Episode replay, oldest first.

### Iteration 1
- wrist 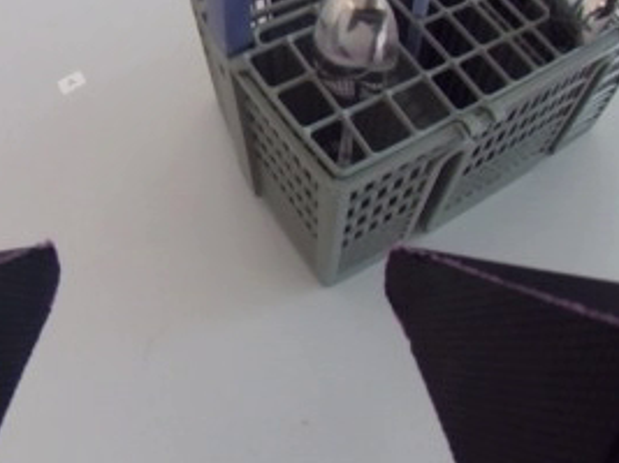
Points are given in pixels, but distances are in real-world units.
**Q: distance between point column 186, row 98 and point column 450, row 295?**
Roughly 0.264 m

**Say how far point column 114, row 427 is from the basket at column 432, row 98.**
Roughly 0.209 m

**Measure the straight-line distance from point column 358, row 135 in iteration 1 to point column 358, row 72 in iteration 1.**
Roughly 0.022 m


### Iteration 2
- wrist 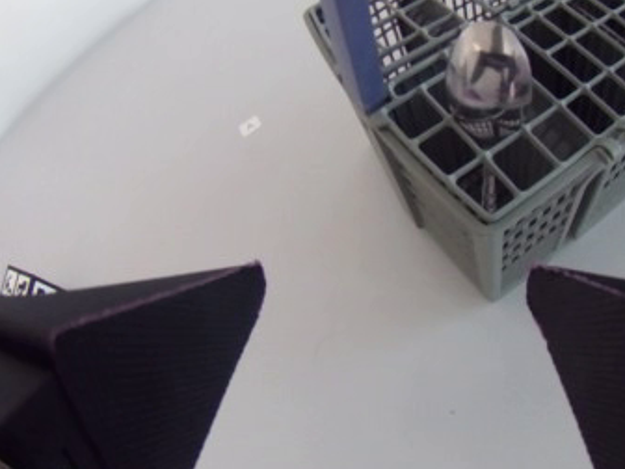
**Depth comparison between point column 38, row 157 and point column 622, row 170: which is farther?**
Point column 38, row 157


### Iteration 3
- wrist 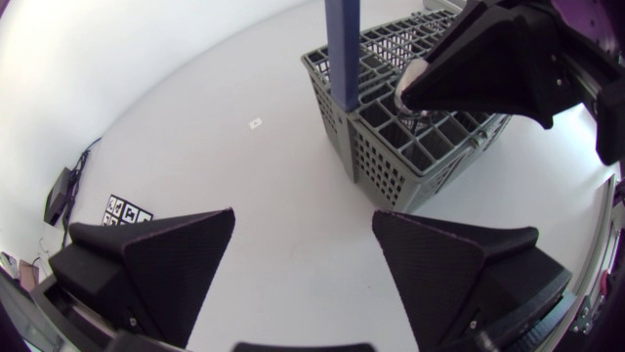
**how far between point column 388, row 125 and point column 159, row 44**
Roughly 0.610 m

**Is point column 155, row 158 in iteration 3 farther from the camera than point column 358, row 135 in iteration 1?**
Yes

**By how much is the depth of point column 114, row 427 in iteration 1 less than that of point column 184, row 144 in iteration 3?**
0.104 m

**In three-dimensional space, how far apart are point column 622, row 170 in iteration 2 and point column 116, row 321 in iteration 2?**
Roughly 0.202 m

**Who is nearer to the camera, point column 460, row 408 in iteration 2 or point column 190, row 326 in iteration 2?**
Point column 190, row 326 in iteration 2

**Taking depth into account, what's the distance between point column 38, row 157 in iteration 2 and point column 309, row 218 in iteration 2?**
Roughly 0.440 m

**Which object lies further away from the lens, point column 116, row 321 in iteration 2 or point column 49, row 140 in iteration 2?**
Point column 49, row 140 in iteration 2

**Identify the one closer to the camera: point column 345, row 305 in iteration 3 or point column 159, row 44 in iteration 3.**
Point column 345, row 305 in iteration 3

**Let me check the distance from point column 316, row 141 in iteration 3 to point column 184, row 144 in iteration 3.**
Roughly 0.231 m

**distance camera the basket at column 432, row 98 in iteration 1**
Roughly 0.175 m

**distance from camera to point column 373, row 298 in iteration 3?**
Roughly 0.172 m

